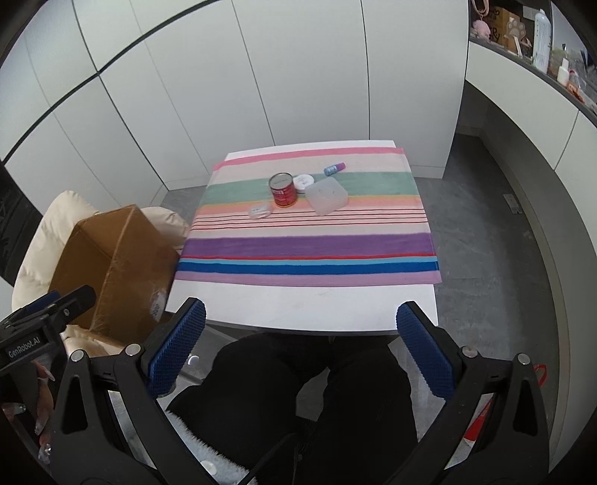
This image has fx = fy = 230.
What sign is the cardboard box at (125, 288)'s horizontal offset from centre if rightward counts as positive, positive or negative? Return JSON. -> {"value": "negative"}
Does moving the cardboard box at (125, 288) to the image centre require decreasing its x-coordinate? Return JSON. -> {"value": "no"}
